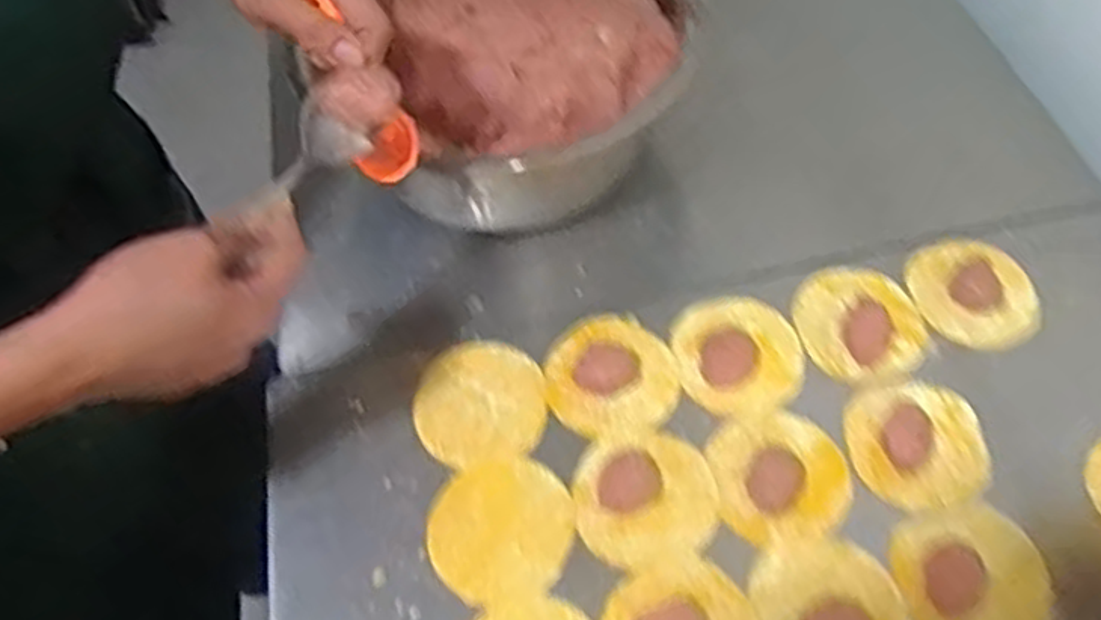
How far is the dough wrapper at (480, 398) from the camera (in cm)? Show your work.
Opposite edges: (411, 411), (549, 411)
Physical span ≈ 8.8 cm
Span in the image = 549 - 411 = 138 px
Focal length ≈ 960 px
Depth = focal length * physical span / span in the image = 960 * 8.8 / 138 = 61.2 cm
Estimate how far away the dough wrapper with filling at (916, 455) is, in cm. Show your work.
Opposite edges: (845, 445), (987, 446)
Physical span ≈ 8.6 cm
Span in the image = sqrt((987 - 845)^2 + (446 - 445)^2) = 142 px
Depth = focal length * physical span / span in the image = 960 * 8.6 / 142 = 58.1 cm
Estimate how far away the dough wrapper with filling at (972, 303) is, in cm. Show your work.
Opposite edges: (907, 292), (1037, 293)
Physical span ≈ 8.8 cm
Span in the image = sqrt((1037 - 907)^2 + (293 - 292)^2) = 130 px
Depth = focal length * physical span / span in the image = 960 * 8.8 / 130 = 65.0 cm
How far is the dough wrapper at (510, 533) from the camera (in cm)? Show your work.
Opposite edges: (425, 534), (575, 534)
Physical span ≈ 8.8 cm
Span in the image = 575 - 425 = 150 px
Depth = focal length * physical span / span in the image = 960 * 8.8 / 150 = 56.3 cm
